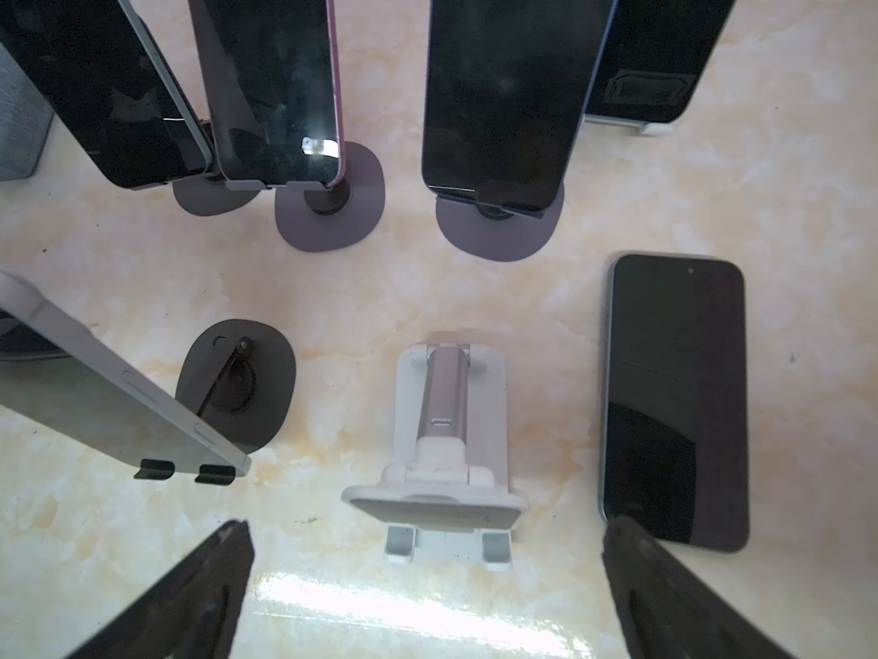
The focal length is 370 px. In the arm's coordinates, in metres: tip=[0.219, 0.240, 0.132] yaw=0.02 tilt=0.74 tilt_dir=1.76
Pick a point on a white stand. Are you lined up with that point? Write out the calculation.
White stand: at (442, 433)
Spot straight below the gripper: (435, 515)
Error right in the image ≈ 0.000 m
Error up in the image ≈ 0.025 m
Image right, in the arm's axes = (cos(yaw), sin(yaw)) = (cos(0.02), sin(0.02)) = (1.000, 0.020)
Image up, in the arm's axes = (-sin(yaw), cos(yaw)) = (-0.020, 1.000)
Move = error right × image right + error up × image up = 0.000 × (1.000, 0.020) + 0.025 × (-0.020, 1.000) = (-0.001, 0.025) m
New position = tip + move = (0.219, 0.240) + (-0.001, 0.025) = (0.218, 0.265) m
Length of the move = √((-0.001)² + 0.025²) = 0.025 m
Lined up (within 0.02 m)? 0.025 ≥ 0.02, so no
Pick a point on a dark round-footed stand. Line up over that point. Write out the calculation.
Dark round-footed stand: at (237, 388)
Spot straight below the gripper: (435, 515)
Error right in the image ≈ -0.138 m
Error up in the image ≈ 0.052 m
Image right, in the arm's axes = (cos(yaw), sin(yaw)) = (cos(0.02), sin(0.02)) = (1.000, 0.020)
Image up, in the arm's axes = (-sin(yaw), cos(yaw)) = (-0.020, 1.000)
Move = error right × image right + error up × image up = -0.138 × (1.000, 0.020) + 0.052 × (-0.020, 1.000) = (-0.139, 0.049) m
New position = tip + move = (0.219, 0.240) + (-0.139, 0.049) = (0.080, 0.289) m
Length of the move = √((-0.139)² + 0.049²) = 0.147 m
Lined up already (within 0.02 m)? 0.147 ≥ 0.02, so no
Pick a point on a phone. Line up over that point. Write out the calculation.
Phone: at (677, 398)
Spot straight below the gripper: (435, 515)
Error right in the image ≈ 0.123 m
Error up in the image ≈ 0.042 m
Image right, in the arm's axes = (cos(yaw), sin(yaw)) = (cos(0.02), sin(0.02)) = (1.000, 0.020)
Image up, in the arm's axes = (-sin(yaw), cos(yaw)) = (-0.020, 1.000)
Move = error right × image right + error up × image up = 0.123 × (1.000, 0.020) + 0.042 × (-0.020, 1.000) = (0.122, 0.044) m
New position = tip + move = (0.219, 0.240) + (0.122, 0.044) = (0.341, 0.284) m
Length of the move = √(0.122² + 0.044²) = 0.130 m
Lined up already (within 0.02 m)? 0.130 ≥ 0.02, so no
